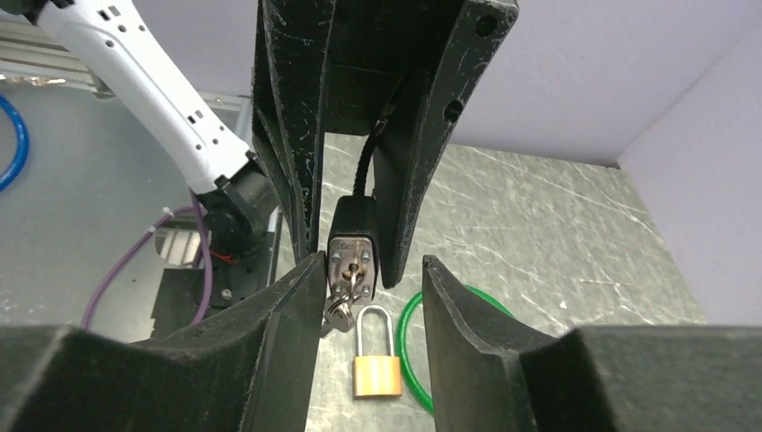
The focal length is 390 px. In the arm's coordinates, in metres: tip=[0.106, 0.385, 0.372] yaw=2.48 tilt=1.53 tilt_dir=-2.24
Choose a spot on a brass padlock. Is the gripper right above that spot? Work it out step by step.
Brass padlock: pixel (376, 368)
Where the gripper would land: (373, 263)
Error right in the picture ≈ 0.070 m
Error up in the picture ≈ 0.062 m (measured parallel to the ground, though from here the point appears below the landing spot)
Picture right, in the arm's axes = (cos(yaw), sin(yaw)) = (cos(2.48), sin(2.48)) = (-0.789, 0.614)
Picture up, in the arm's axes = (-sin(yaw), cos(yaw)) = (-0.614, -0.789)
Move = error right * picture right + error up * picture up = 0.070 * (-0.789, 0.614) + 0.062 * (-0.614, -0.789) = (-0.093, -0.006) m
New position = tip + move = (0.106, 0.385) + (-0.093, -0.006) = (0.013, 0.379) m
Distance to move = sqrt((-0.093)^2 + (-0.006)^2) = 0.093 m
Lined up (within 0.02 m)? 0.093 >= 0.02, so no
